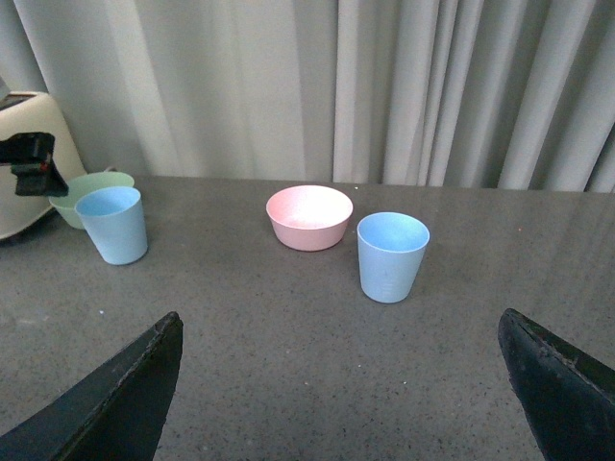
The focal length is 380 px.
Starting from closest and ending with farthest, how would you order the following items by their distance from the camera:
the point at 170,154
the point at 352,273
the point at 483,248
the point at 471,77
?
the point at 352,273 < the point at 483,248 < the point at 471,77 < the point at 170,154

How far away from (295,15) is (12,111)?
43.4cm

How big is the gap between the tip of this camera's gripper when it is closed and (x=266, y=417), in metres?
0.266

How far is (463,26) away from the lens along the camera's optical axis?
0.522 metres

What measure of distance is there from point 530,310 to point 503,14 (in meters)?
0.407

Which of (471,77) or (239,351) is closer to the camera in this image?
(239,351)

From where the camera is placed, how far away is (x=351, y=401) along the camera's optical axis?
33.8 centimetres

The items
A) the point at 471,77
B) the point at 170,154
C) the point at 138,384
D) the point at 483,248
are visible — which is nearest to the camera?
the point at 138,384

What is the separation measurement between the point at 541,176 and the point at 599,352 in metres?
0.394

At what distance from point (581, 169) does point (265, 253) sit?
1.790 ft

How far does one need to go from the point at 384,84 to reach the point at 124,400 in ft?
2.054

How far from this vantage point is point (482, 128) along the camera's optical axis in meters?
0.632

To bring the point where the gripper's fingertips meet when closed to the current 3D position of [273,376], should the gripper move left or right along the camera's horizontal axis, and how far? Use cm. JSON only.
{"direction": "left", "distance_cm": 4.0}

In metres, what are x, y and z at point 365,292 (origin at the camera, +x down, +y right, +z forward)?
(0.067, 0.068, 0.449)

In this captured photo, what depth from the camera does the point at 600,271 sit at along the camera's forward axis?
1.603 ft

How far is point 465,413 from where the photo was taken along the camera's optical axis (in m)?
0.328

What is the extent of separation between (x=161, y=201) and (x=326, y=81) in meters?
0.336

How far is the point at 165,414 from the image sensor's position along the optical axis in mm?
89

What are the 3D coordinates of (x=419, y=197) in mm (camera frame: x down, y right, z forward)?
(-65, 193, 660)

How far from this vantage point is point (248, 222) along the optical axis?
1.937 ft

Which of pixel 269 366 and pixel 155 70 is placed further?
pixel 155 70

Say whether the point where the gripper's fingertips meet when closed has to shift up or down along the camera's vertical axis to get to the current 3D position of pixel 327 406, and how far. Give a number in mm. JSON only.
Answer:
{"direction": "down", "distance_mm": 128}

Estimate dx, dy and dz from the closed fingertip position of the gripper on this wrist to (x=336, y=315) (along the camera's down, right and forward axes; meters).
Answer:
(0.067, 0.024, 0.325)

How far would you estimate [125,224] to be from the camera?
47.0 cm

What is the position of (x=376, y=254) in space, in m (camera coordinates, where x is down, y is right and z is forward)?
(0.021, 0.071, 0.399)

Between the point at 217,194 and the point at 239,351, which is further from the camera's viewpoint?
the point at 217,194

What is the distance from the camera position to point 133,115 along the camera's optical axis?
684 mm
